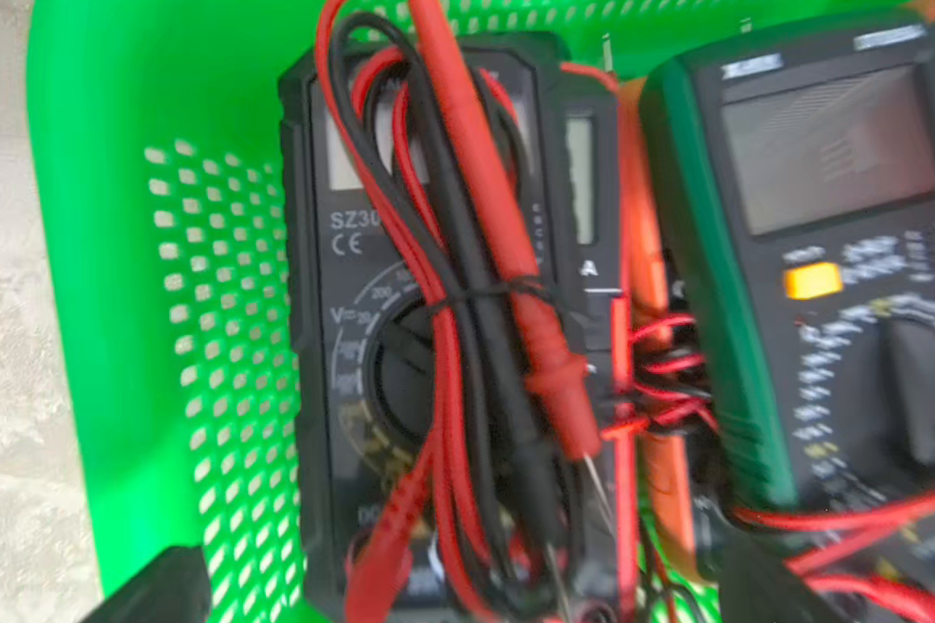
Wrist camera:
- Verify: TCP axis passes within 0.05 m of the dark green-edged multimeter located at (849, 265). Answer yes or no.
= no
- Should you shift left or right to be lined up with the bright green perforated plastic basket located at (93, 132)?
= left
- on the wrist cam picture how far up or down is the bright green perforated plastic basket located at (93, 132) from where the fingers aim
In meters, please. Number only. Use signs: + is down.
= -0.061
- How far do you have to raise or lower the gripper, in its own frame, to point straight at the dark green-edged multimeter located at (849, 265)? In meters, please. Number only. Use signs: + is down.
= -0.024
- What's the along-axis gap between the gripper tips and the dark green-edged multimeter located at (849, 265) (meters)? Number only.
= 0.064
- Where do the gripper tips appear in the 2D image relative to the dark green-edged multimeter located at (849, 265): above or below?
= below
